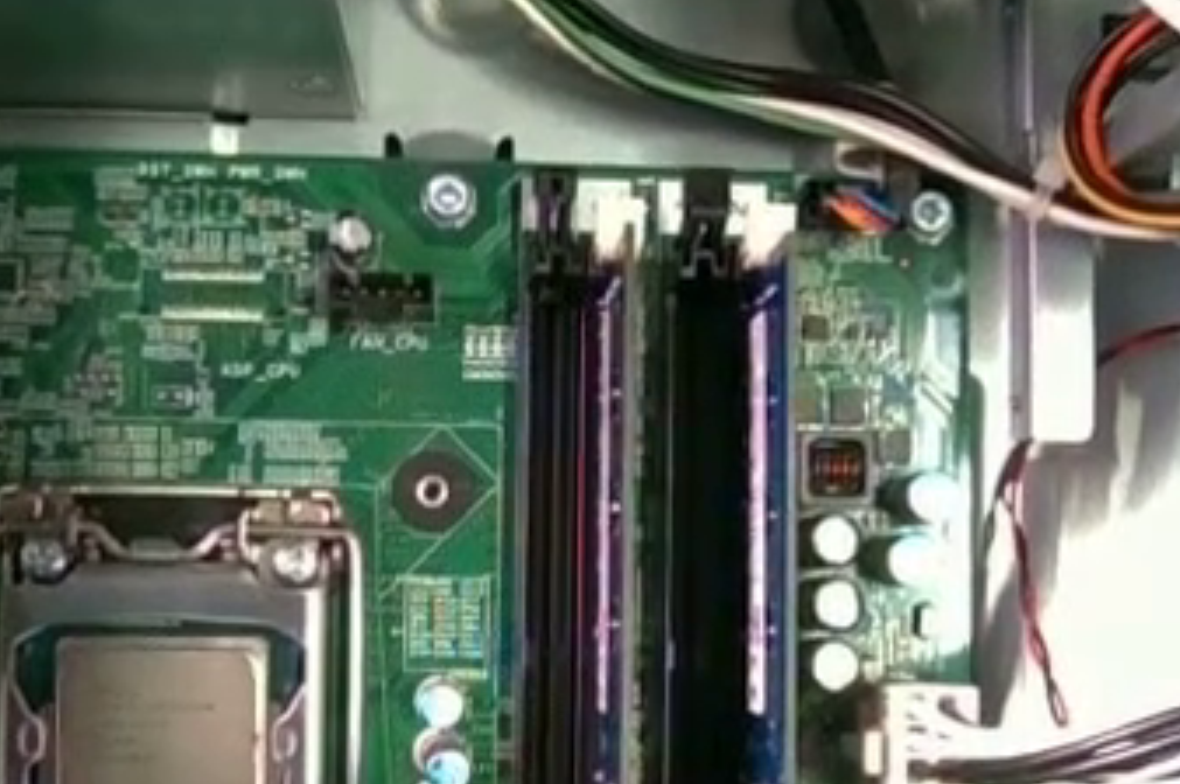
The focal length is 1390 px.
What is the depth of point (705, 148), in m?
0.22
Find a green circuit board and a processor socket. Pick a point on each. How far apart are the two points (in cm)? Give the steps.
Green circuit board: pixel (155, 302), depth ≈ 20.4 cm
Processor socket: pixel (169, 761), depth ≈ 19.5 cm
Offset across the image ≈ 6.6 cm
Depth offset = 20.4 − 19.5 = 0.9 cm
Straight-line distance = √(offset across the image² + depth offset²) = √(6.6² + 0.9²) = 6.7 cm
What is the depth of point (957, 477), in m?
0.21
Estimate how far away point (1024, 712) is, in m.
0.22
